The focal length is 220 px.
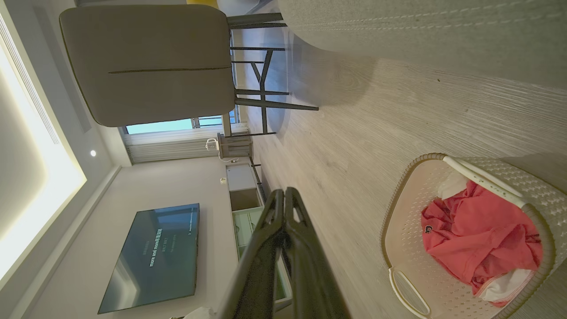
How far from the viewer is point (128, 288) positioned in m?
1.693

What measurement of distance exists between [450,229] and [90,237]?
10.078 feet

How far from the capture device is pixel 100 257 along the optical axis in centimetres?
204.1

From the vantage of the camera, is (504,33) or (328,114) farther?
(328,114)

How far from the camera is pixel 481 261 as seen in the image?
13.70 inches

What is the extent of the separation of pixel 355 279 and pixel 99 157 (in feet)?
12.358

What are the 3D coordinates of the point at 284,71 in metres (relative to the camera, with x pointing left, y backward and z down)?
(-0.012, -1.512, -0.602)

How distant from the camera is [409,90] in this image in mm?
541

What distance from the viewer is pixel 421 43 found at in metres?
0.176

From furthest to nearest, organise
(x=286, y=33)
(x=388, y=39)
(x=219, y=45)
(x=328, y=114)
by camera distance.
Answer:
(x=286, y=33)
(x=328, y=114)
(x=219, y=45)
(x=388, y=39)

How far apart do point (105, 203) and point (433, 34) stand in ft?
11.643

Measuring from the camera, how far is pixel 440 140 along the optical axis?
47.5cm

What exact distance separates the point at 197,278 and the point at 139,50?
1.849 metres

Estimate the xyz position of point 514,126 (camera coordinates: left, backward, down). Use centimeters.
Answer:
(-38.4, -34.5, -5.1)

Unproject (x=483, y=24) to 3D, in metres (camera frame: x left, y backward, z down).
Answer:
(-0.122, -0.126, -0.081)

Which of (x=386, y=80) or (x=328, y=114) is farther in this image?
(x=328, y=114)

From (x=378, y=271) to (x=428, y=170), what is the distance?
1.710 ft

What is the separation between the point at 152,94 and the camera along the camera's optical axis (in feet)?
2.613

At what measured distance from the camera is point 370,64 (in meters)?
0.668

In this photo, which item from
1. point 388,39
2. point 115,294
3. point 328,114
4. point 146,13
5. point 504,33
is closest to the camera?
point 504,33

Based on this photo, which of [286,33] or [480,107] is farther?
[286,33]

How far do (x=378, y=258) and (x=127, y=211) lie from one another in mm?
2905

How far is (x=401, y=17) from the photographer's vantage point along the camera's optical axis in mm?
169
